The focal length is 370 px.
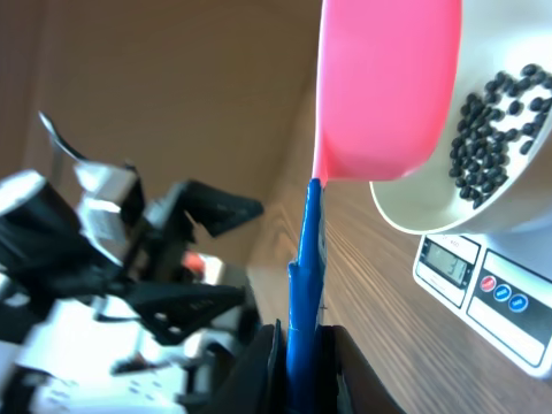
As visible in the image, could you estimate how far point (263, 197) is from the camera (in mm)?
1045

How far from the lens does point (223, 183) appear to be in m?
1.013

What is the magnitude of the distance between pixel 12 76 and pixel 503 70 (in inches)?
38.35

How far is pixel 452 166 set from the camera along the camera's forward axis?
0.963 ft

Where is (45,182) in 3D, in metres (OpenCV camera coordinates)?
(-0.191, -0.021, 0.325)

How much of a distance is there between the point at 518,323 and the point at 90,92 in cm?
94.6

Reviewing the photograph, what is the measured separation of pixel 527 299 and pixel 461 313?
0.062m

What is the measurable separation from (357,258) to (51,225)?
344 mm

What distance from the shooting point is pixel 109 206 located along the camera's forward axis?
269mm

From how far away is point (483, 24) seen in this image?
0.245 m

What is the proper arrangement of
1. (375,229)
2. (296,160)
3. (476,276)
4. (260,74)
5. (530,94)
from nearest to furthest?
(530,94) < (476,276) < (375,229) < (296,160) < (260,74)

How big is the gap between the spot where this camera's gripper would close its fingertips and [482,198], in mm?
216

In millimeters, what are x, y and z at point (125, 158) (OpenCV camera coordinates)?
(-368, -121, 950)

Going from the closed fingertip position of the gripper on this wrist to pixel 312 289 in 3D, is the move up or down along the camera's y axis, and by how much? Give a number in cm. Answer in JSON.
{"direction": "up", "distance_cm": 1.7}

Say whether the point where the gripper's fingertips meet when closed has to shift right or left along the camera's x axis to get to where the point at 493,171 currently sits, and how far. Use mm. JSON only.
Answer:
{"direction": "right", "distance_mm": 145}

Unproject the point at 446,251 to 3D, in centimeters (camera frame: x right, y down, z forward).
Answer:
(14.6, 3.8, 30.8)

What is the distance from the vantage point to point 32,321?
0.353m

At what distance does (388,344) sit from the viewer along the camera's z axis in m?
0.387

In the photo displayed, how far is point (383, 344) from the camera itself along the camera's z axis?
1.297 ft

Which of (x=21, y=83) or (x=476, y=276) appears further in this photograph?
(x=21, y=83)

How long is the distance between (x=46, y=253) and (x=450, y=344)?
13.72 inches

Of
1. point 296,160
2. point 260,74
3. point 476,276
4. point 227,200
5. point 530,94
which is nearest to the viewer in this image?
point 530,94

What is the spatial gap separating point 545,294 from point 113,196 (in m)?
0.293

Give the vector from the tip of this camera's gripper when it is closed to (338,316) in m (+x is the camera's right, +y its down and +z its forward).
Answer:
(0.079, 0.116, 0.411)

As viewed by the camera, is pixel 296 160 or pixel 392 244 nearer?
pixel 392 244

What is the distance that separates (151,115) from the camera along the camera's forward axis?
927 millimetres

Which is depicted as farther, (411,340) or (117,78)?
(117,78)
